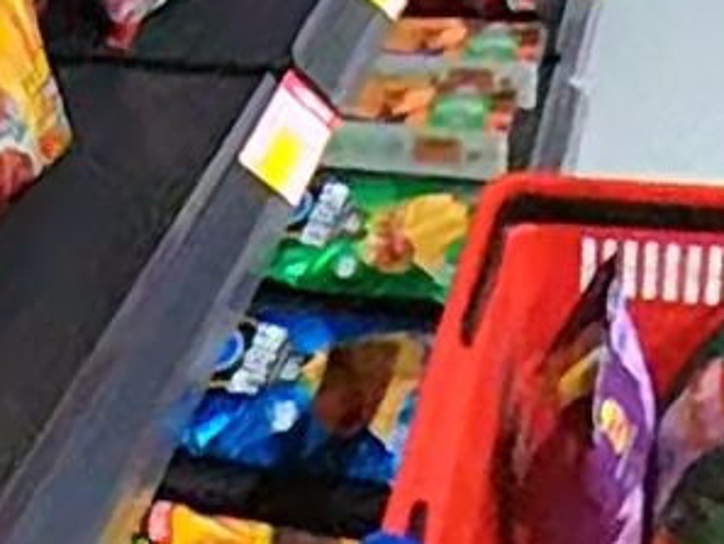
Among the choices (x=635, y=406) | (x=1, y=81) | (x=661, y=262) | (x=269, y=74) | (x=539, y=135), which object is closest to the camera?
(x=1, y=81)

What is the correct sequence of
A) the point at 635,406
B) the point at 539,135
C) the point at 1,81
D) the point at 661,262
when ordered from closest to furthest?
the point at 1,81
the point at 635,406
the point at 661,262
the point at 539,135

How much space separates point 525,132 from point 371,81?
0.457 ft

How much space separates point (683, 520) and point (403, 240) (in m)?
0.358

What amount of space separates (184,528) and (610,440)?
248mm

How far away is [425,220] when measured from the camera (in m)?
1.178

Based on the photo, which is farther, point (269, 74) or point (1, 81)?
point (269, 74)

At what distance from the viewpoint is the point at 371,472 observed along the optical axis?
97.4 centimetres

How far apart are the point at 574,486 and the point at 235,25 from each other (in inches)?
18.54

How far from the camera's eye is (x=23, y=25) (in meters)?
0.652

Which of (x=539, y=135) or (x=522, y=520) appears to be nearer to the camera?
(x=522, y=520)

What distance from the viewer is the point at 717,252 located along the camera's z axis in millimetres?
965

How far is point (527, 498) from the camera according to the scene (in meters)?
0.898

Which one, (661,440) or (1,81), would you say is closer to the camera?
(1,81)

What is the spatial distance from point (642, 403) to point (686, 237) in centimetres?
12.9

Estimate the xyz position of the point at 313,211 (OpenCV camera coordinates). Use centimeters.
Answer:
(-3.8, -4.8, 117.9)

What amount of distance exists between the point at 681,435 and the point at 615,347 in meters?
0.068

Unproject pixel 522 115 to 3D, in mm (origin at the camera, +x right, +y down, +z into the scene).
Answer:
(140, -136, 1309)

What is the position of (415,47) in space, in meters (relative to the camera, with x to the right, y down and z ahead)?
(0.048, -0.202, 1.349)

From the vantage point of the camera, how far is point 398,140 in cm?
125.6

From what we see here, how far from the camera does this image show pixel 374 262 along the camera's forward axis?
1.150 meters

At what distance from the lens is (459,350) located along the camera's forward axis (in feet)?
2.887

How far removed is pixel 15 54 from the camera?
644 millimetres
